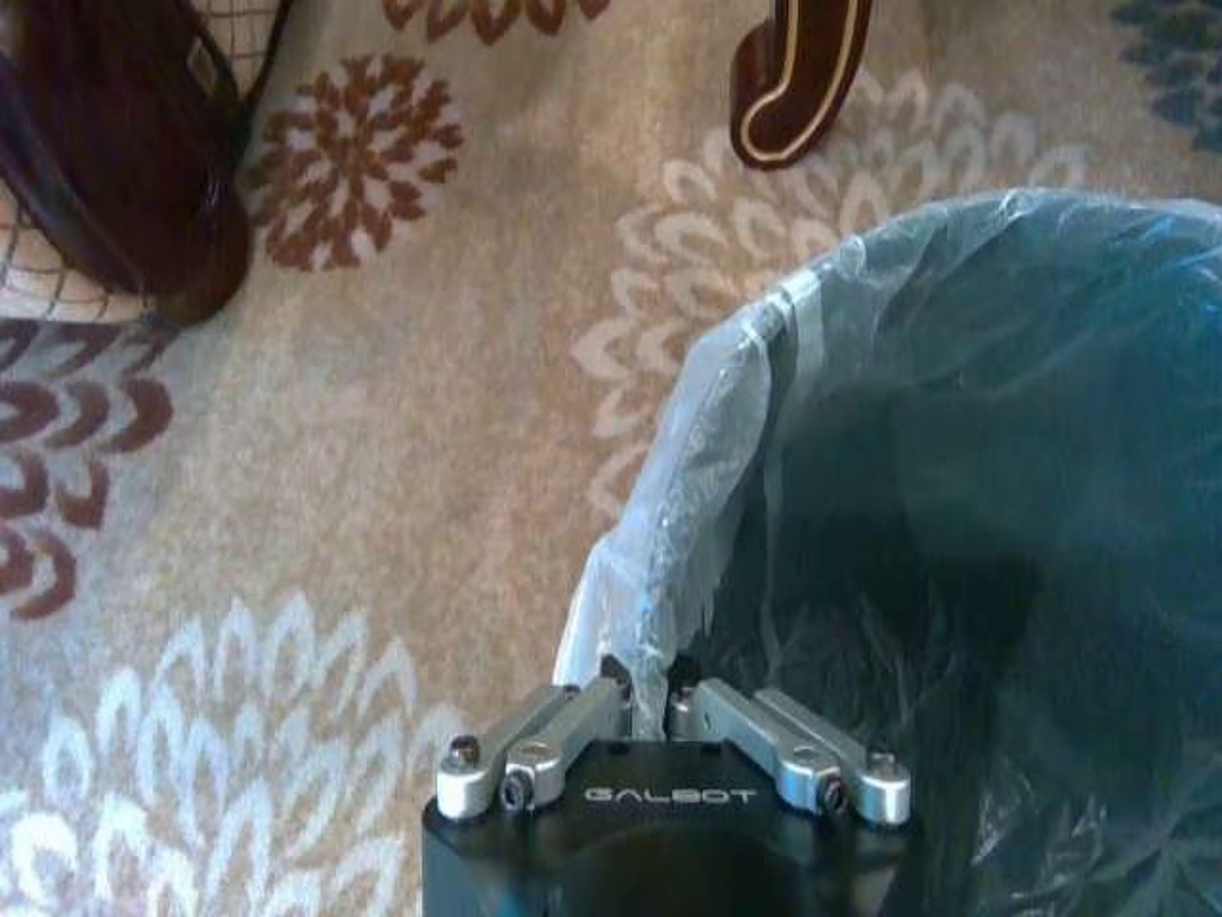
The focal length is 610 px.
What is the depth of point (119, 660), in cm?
44.5
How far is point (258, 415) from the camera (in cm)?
50.9
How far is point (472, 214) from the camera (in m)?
0.559
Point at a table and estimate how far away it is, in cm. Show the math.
Position in the image: (793, 75)
Edge pixels: (732, 71), (847, 90)
Apparent span = sqrt((847 - 732)**2 + (90 - 71)**2) = 117 px
True span ~ 9.2 cm
Distance from the camera = focal length * true span / apparent span = 610 * 9.2 / 117 = 48.0 cm
